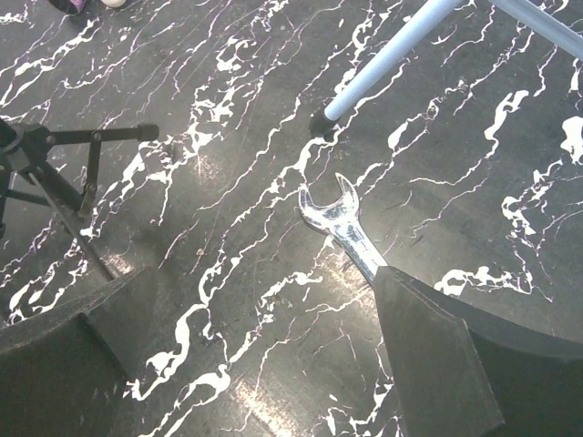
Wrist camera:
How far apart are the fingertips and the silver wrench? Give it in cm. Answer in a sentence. The distance from the fingertips to the silver wrench is 16.8 cm.
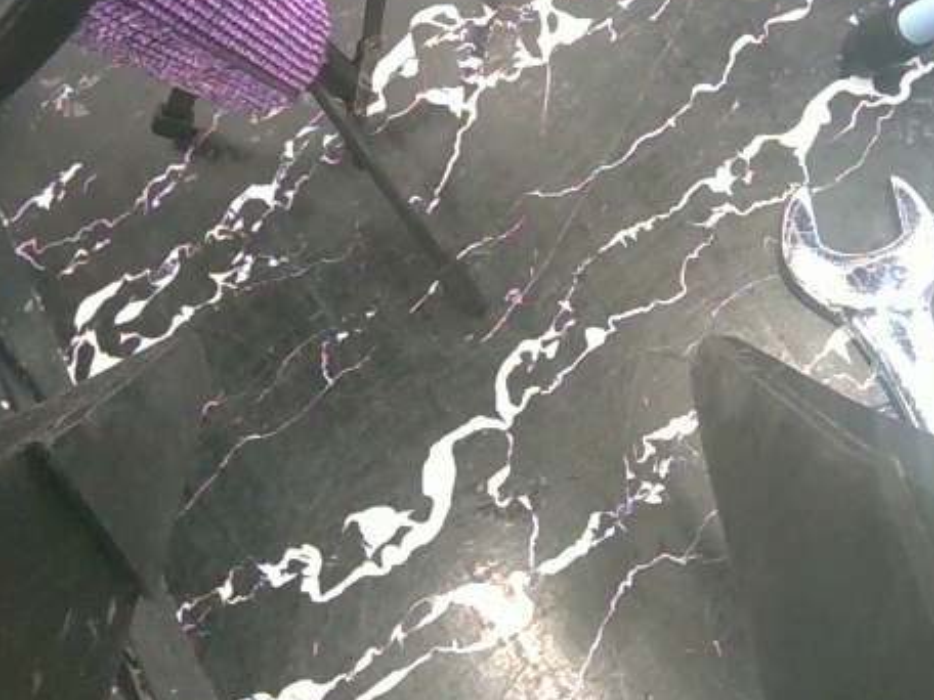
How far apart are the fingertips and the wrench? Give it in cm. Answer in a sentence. The distance from the fingertips to the wrench is 18.0 cm.
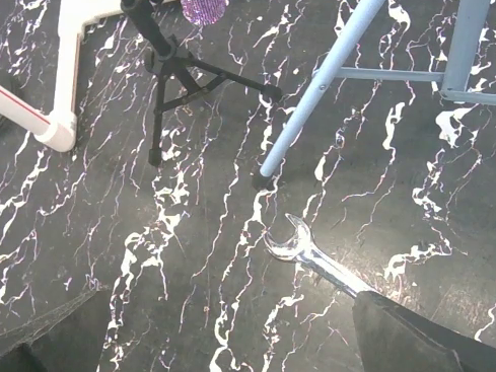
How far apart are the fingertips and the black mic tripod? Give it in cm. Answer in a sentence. The distance from the fingertips to the black mic tripod is 35.5 cm.
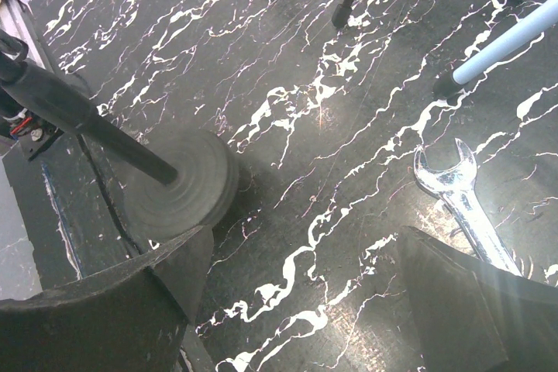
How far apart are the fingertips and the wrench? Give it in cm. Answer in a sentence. The distance from the fingertips to the wrench is 15.9 cm.
